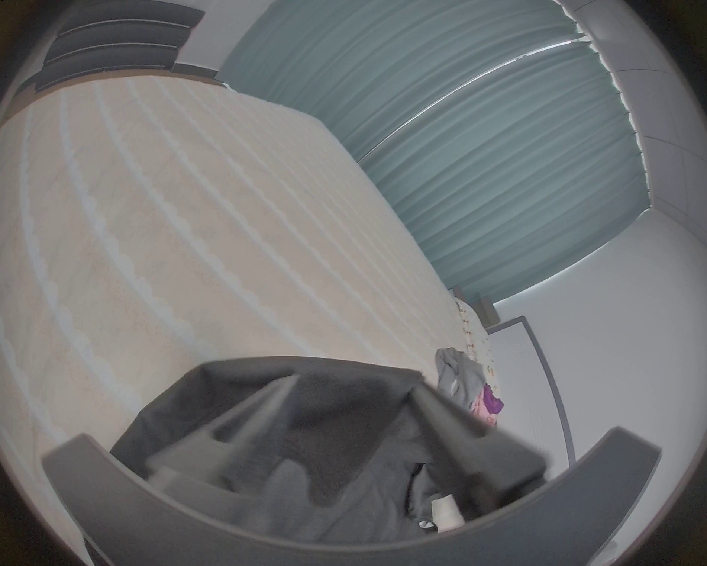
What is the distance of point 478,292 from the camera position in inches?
63.42

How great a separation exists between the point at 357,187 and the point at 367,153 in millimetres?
727

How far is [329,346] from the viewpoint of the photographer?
0.264 metres

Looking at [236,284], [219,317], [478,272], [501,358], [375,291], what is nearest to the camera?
[219,317]

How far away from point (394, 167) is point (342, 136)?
440 millimetres

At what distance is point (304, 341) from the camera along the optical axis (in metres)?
0.238

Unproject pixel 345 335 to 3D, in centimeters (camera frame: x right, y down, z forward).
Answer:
(-1.3, 8.3, 30.1)

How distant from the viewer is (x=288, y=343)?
0.716 feet

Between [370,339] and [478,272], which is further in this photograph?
[478,272]

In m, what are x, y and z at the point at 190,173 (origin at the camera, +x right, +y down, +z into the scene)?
(-0.226, -0.151, 0.193)

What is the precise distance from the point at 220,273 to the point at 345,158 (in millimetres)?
884

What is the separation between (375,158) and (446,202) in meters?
0.608

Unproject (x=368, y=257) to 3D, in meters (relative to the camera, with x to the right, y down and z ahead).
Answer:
(0.040, -0.066, 0.499)

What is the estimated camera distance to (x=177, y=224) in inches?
6.43

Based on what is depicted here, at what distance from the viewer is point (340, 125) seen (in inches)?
44.97

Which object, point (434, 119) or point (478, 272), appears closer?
point (434, 119)

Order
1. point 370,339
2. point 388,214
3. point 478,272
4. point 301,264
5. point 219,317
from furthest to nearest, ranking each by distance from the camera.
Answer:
point 478,272, point 388,214, point 370,339, point 301,264, point 219,317

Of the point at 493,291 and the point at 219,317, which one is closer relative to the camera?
the point at 219,317

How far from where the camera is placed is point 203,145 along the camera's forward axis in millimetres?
224

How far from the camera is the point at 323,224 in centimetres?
40.0

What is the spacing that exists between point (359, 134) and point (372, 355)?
1.437 meters

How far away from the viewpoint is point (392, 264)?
2.010 ft

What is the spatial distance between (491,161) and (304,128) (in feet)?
4.027
